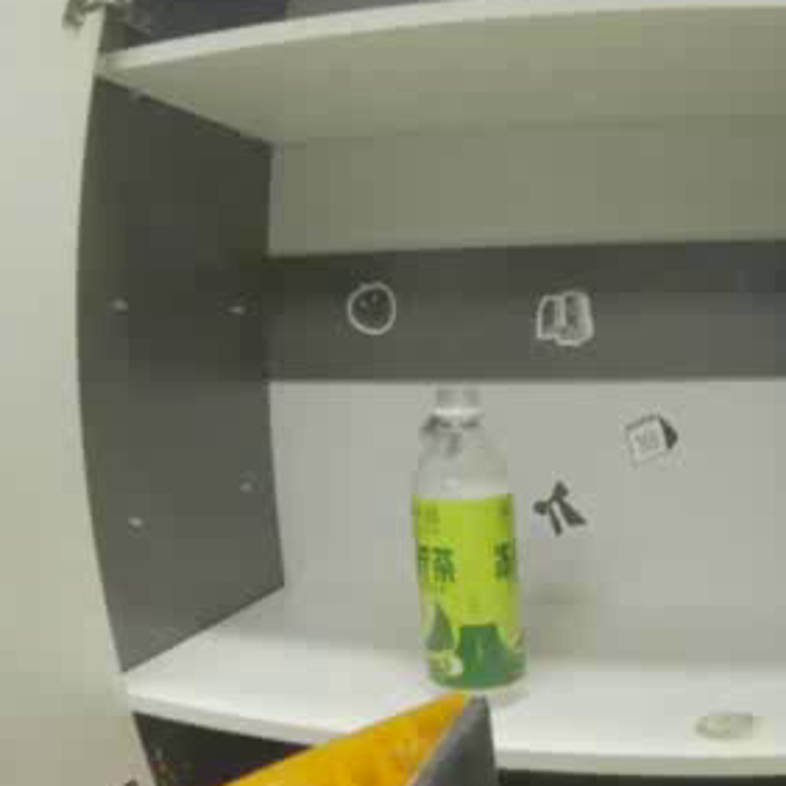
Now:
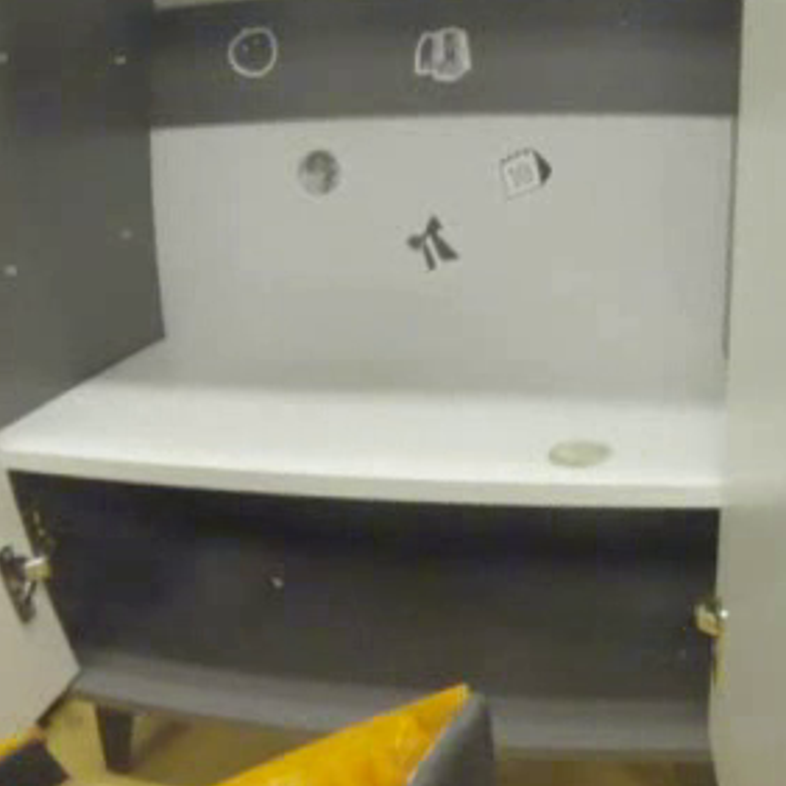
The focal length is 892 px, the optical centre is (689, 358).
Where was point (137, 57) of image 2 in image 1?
[254, 306]
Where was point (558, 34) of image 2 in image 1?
[683, 293]
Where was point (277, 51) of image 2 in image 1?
[396, 308]
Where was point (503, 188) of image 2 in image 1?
[628, 455]
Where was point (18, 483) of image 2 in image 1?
[144, 728]
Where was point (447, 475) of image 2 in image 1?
[598, 756]
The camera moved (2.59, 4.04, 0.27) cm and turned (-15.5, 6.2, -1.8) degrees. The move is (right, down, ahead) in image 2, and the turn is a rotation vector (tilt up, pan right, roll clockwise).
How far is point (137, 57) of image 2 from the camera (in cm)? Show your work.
Same point in image 1: (254, 306)
Lens distortion: too large to triangulate
Estimated depth ≈ 56.5 cm
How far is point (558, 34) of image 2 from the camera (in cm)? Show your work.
Same point in image 1: (683, 293)
Lens distortion: too large to triangulate
Estimated depth ≈ 60.3 cm
